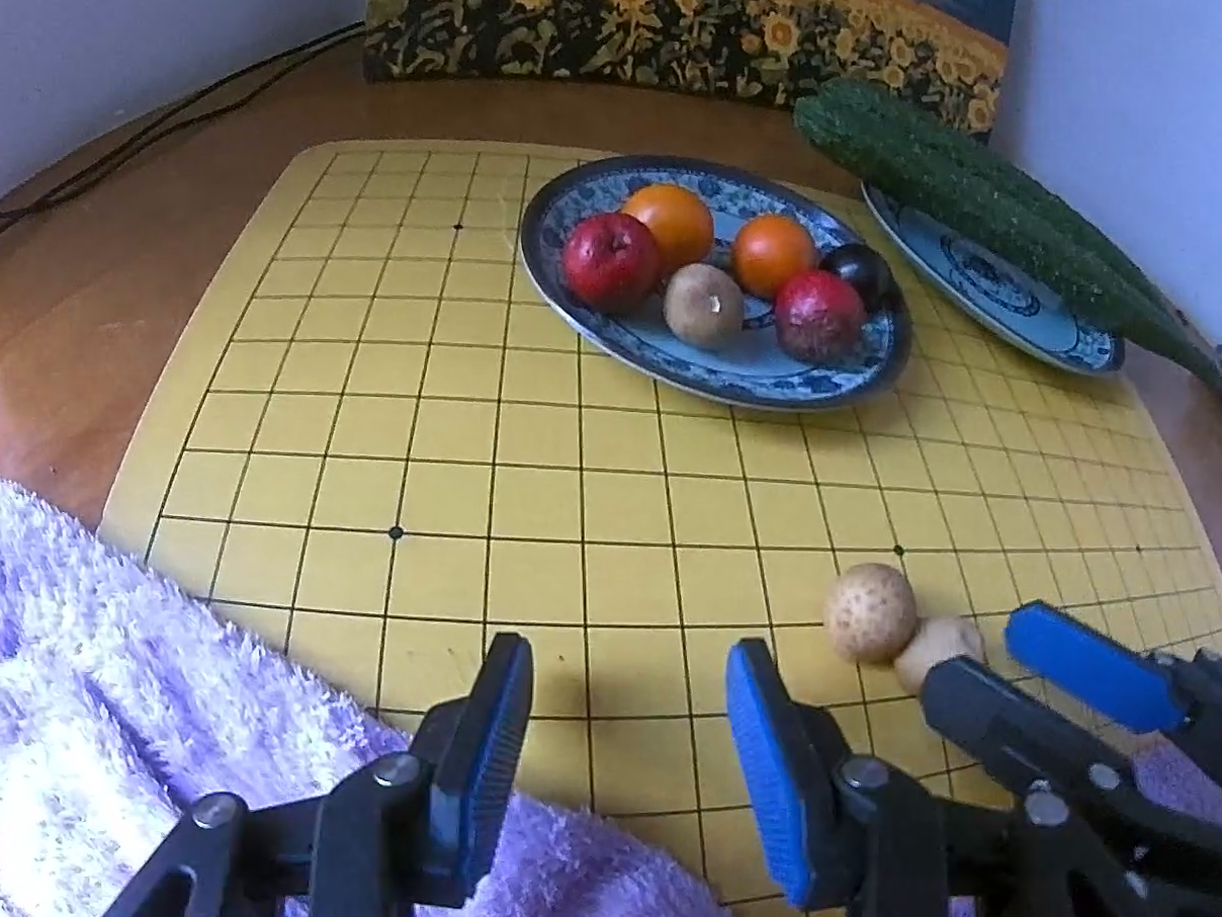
The range from the camera to the red apple at <608, 260> is 6.8 inches.
The depth of the smooth matt yellow grid board is 6.2 inches.
Measured from the camera, the blue-patterned fruit plate at <754, 374> is 7.6 inches away.
The red apple at <608, 260> has a width of 1.2 inches.
The straight-line distance between the red apple at <608, 260> and the smooth matt yellow grid board at <377, 456> is 3.4 inches.
